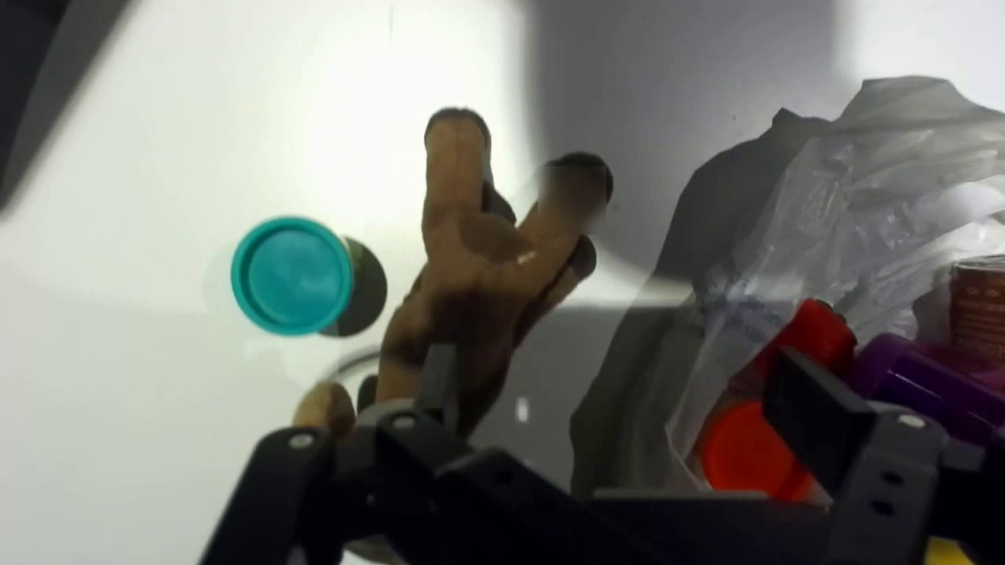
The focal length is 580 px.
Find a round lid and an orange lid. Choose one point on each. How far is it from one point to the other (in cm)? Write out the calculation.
Round lid: pixel (291, 267), depth ~ 25.0 cm
Orange lid: pixel (748, 460), depth ~ 25.7 cm
Gap across the image ~ 21.9 cm
Depth gap = 25.7 - 25.0 = 0.7 cm
Total distance = sqrt(gap across the image**2 + depth gap**2) = sqrt(21.9**2 + 0.7**2) = 21.9 cm
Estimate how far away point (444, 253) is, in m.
0.225
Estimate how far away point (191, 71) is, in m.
0.291
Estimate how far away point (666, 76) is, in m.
0.296
